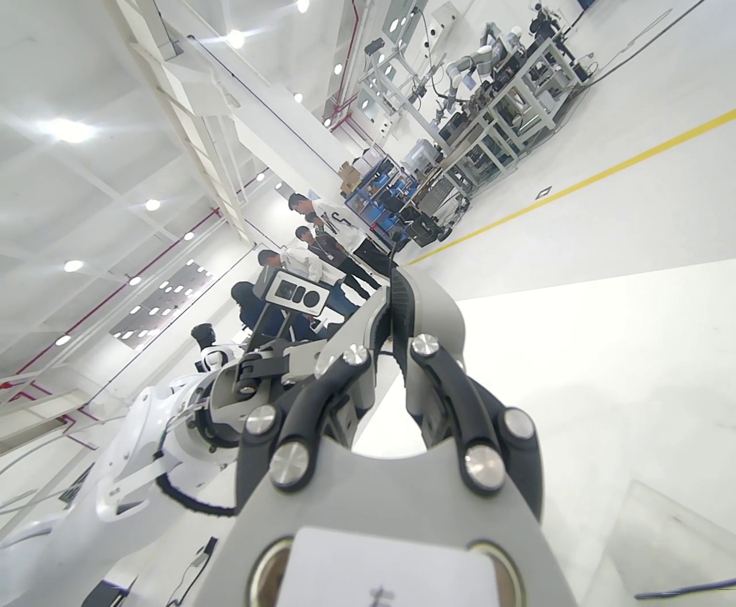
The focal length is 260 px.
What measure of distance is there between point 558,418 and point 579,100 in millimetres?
4376

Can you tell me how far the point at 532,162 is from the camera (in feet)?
10.147

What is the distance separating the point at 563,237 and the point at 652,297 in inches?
65.15

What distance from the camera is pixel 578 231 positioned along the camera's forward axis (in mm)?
1627

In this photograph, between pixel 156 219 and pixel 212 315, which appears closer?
pixel 156 219

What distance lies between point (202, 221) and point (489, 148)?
656.5 cm

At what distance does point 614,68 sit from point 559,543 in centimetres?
459.7

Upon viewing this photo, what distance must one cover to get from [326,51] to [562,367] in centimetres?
706.2

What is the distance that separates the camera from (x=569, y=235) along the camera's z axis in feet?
5.466

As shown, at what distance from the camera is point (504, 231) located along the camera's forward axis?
2447 millimetres

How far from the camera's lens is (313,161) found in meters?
4.137

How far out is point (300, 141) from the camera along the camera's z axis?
4090 mm

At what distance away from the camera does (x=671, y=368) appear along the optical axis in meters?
0.244

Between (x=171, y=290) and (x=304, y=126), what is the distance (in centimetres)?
478.3

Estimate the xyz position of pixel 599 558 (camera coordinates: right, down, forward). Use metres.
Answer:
(0.161, 0.212, 0.196)

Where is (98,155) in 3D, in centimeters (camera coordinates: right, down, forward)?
(-424.6, -187.0, 370.8)

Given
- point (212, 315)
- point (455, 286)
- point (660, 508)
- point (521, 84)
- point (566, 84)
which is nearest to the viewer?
point (660, 508)

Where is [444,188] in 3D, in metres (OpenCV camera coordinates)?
(0.937, -1.658, 4.440)

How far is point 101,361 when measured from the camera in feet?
17.115

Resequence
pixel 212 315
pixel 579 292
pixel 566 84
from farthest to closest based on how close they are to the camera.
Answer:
pixel 212 315
pixel 566 84
pixel 579 292

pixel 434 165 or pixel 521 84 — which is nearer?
pixel 521 84

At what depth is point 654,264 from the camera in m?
1.109

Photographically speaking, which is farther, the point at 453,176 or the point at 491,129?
the point at 453,176
